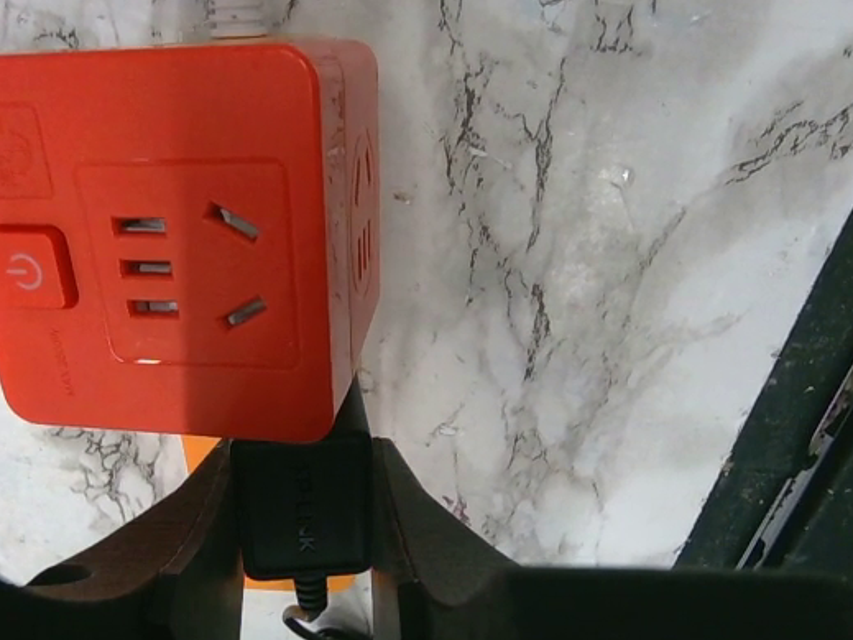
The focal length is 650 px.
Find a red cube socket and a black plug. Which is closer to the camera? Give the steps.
Red cube socket: at (155, 239), depth ≈ 9.2 cm
Black plug: at (299, 515), depth ≈ 12.4 cm
Comparison: 9.2 < 12.4
Answer: red cube socket
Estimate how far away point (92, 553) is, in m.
0.081
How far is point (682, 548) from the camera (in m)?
0.217
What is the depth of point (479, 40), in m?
0.156
